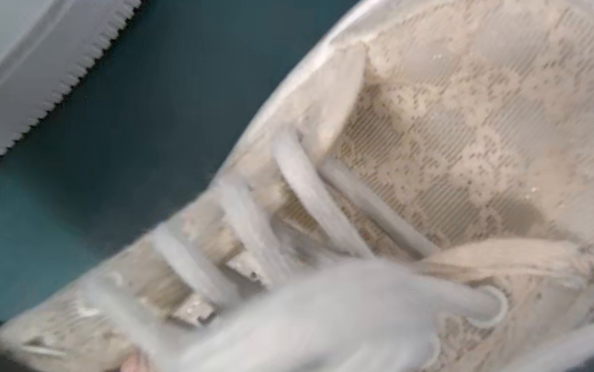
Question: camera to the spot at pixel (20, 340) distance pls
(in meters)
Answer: Roughly 0.096 meters

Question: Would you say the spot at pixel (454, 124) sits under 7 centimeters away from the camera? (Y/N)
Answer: N

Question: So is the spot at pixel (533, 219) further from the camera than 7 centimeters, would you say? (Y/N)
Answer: Y

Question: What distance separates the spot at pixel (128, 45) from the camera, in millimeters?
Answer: Roughly 195 millimeters

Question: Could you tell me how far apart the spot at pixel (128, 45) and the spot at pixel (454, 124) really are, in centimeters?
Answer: Roughly 13.6 centimeters

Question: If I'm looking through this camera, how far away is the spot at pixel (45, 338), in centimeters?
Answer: Roughly 9.6 centimeters

